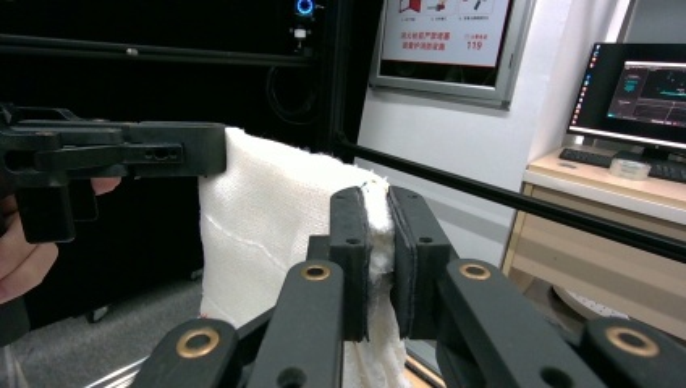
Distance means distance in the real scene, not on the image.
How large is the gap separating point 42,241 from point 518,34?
4.296 feet

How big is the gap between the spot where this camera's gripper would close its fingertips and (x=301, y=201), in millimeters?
38

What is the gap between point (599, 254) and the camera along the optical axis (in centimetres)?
114.6

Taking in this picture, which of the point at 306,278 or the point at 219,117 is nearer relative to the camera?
the point at 306,278

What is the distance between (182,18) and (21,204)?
44.68 inches

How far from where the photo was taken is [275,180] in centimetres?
15.3

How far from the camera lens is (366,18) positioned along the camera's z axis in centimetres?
127.9

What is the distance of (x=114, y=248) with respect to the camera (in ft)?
4.273

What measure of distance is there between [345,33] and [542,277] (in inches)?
45.62

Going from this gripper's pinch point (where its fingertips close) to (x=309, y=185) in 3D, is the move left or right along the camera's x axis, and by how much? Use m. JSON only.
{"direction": "left", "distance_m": 0.021}

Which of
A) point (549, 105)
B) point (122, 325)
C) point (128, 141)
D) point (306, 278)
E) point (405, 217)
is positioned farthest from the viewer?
point (122, 325)

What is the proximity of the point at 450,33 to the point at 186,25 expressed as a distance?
2.942 ft

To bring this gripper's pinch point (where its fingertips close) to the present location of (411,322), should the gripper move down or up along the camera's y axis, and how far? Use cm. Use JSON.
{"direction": "down", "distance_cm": 2.2}

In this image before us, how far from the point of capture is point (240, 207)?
16.6 cm

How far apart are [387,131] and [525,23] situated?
655 mm

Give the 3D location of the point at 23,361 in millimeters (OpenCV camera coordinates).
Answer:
(-1096, 574, 1205)

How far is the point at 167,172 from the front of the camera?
0.158 meters

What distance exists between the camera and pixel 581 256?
1181 mm

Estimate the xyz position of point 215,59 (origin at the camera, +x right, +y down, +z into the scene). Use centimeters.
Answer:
(-38.9, -42.2, 108.4)

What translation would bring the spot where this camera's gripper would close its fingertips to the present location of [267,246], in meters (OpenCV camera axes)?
(-0.043, 0.015, 0.049)

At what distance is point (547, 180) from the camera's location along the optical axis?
45.46 inches

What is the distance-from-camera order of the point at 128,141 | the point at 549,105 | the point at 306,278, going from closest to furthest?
the point at 306,278 → the point at 128,141 → the point at 549,105

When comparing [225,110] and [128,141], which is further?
[225,110]

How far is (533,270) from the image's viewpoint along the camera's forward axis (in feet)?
4.259

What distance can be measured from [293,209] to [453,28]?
1334 millimetres

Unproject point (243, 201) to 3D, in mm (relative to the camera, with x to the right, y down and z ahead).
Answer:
(-46, 3, 165)

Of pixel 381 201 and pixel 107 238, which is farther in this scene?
pixel 107 238
